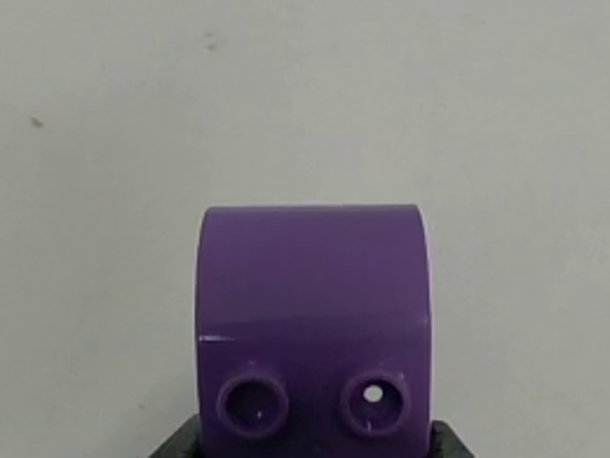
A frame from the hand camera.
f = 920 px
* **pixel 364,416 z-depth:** 122 mm
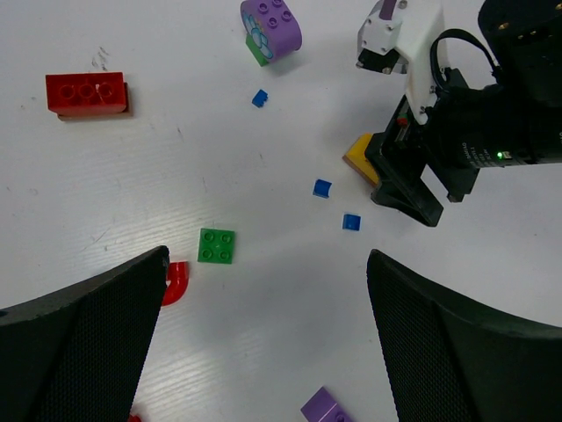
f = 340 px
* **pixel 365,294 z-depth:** 364 mm
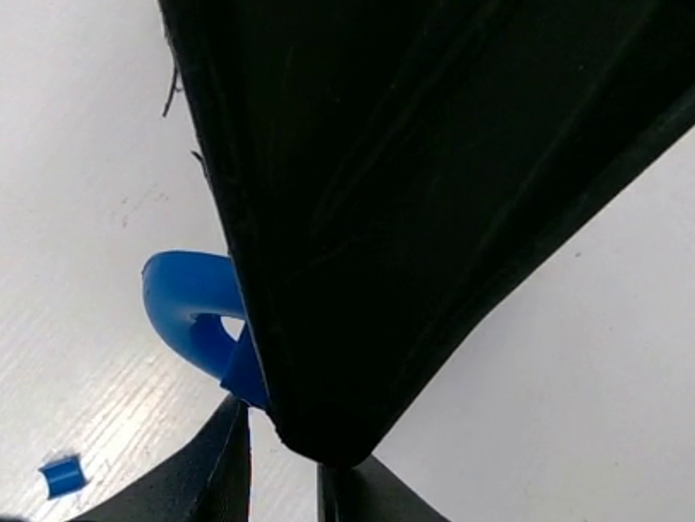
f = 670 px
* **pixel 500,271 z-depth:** 86 mm
